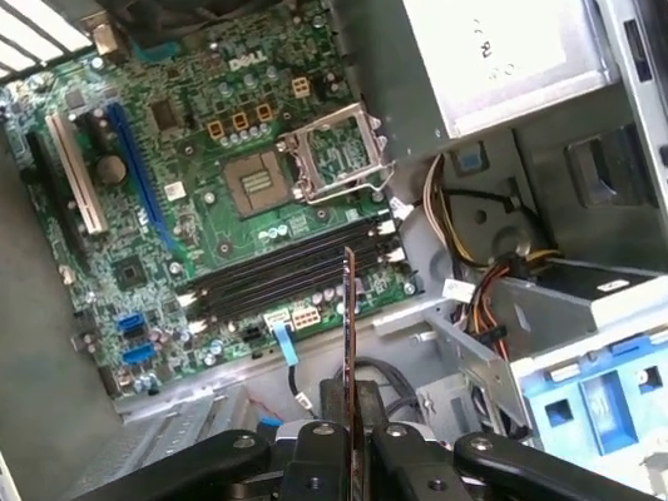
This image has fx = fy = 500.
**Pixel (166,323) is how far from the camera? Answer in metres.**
approx. 0.361 metres

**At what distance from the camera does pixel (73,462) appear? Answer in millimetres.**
approx. 293 millimetres

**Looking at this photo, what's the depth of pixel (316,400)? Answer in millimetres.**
approx. 383 millimetres

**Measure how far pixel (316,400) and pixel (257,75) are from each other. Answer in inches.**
approx. 9.7 inches

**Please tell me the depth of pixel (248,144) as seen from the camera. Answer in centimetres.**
approx. 35.7 centimetres

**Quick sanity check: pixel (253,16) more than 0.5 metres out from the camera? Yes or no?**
no

